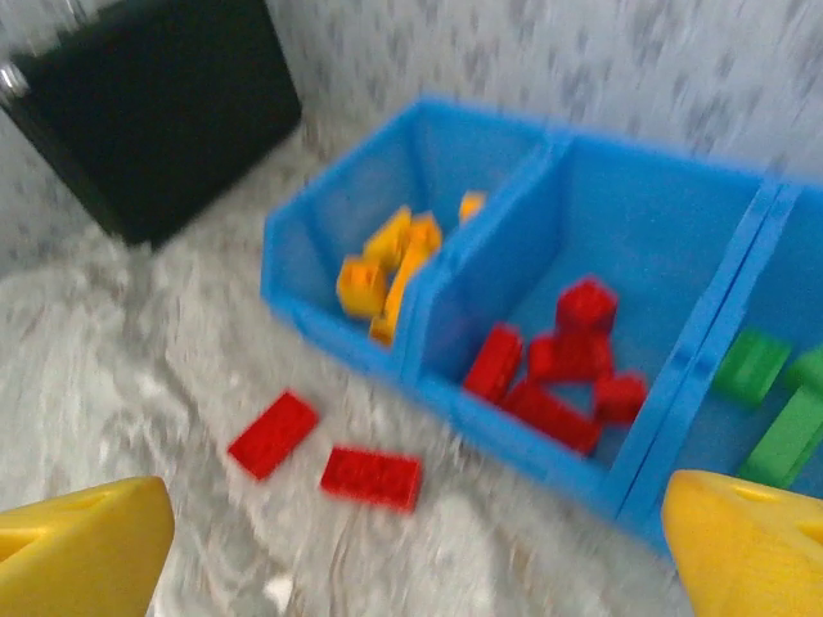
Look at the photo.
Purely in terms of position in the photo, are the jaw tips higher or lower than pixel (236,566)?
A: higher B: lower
A
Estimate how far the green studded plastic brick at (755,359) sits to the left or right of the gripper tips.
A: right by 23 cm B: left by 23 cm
A
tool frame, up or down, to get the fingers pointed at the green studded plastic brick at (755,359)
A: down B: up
A
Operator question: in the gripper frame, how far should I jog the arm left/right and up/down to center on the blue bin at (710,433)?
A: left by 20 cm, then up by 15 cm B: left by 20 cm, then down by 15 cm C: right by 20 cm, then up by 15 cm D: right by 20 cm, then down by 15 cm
D
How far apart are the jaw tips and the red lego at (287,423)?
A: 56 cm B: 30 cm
B
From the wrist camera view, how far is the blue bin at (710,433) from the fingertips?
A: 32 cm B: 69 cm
A
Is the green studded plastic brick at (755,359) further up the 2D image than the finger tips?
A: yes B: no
A
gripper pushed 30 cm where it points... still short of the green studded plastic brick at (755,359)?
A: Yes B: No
B
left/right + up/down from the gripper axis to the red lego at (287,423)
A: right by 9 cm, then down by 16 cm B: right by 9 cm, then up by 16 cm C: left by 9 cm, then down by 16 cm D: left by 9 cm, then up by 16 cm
C
